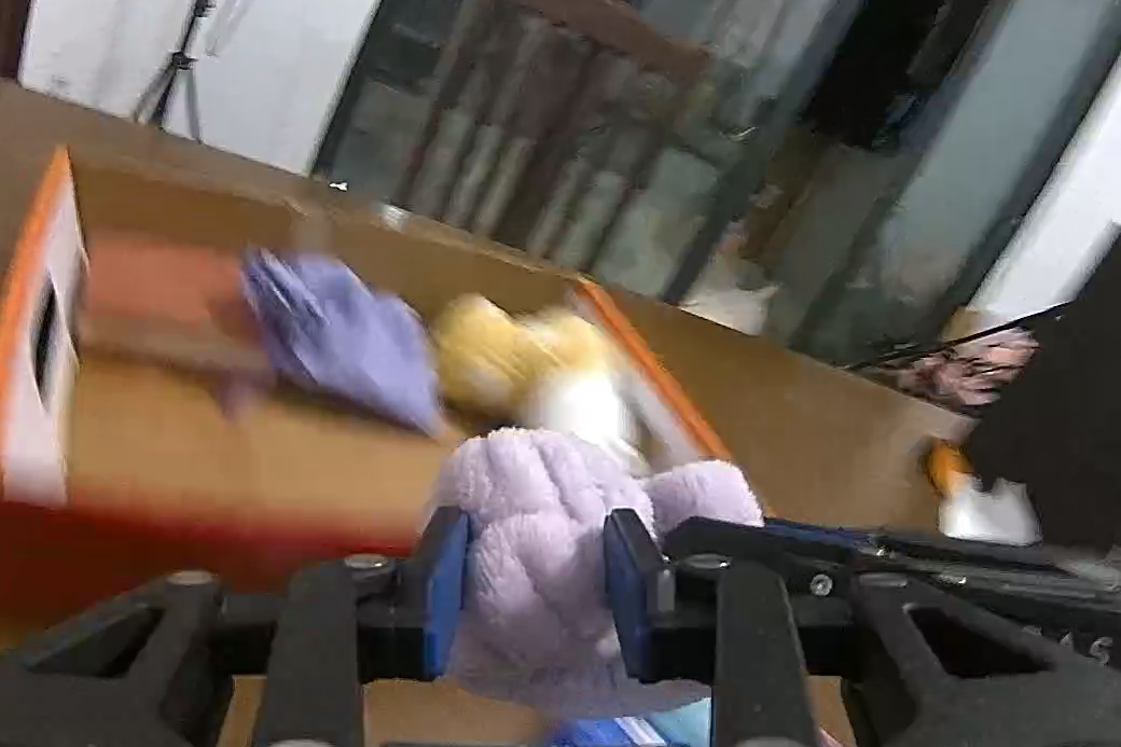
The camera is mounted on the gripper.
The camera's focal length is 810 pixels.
**I'd like the distance from the camera to the lilac pouch located at (348, 342). I need it in centimetres.**
37.9 centimetres

**How broad is the lilac pouch located at (348, 342)? I need it in centimetres.**
5.9 centimetres

**how far apart the cardboard box located at (252, 468) and the lilac pouch located at (348, 342)
I need it in centimetres.**
8.0 centimetres

